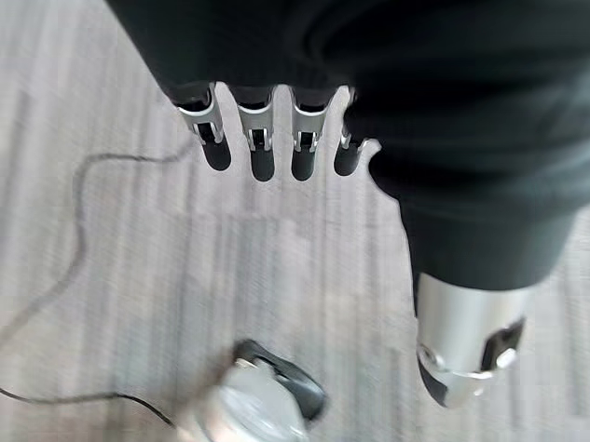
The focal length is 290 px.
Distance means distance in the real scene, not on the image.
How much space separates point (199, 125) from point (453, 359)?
0.451 feet

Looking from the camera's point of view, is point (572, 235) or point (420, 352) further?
point (572, 235)

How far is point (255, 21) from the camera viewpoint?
0.06m

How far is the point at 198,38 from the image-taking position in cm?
7.3

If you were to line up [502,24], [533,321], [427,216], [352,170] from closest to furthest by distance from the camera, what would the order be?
[502,24] → [427,216] → [352,170] → [533,321]

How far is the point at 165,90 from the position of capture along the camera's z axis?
11.0cm

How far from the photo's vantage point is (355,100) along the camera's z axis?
6.8 cm

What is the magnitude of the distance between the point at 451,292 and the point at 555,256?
22 millimetres

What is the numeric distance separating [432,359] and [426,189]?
51 millimetres

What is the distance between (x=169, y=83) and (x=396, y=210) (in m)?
0.51

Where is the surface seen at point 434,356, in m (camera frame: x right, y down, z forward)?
(0.039, 0.038, 0.079)

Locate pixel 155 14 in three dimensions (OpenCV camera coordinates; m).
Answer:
(-0.030, -0.045, 0.068)

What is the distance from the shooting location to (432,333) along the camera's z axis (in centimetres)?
7.7

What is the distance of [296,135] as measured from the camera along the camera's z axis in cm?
16.5

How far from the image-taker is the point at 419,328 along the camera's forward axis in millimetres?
83

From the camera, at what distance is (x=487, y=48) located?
0.146ft

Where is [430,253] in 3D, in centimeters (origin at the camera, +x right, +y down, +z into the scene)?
(3.2, 0.8, 6.9)

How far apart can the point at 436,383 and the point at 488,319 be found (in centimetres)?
3.1

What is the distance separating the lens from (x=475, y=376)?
0.249 ft

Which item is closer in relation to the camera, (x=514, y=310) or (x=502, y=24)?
(x=502, y=24)

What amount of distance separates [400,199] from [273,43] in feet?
0.15

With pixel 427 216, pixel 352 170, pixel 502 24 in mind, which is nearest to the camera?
pixel 502 24

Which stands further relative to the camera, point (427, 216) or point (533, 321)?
point (533, 321)
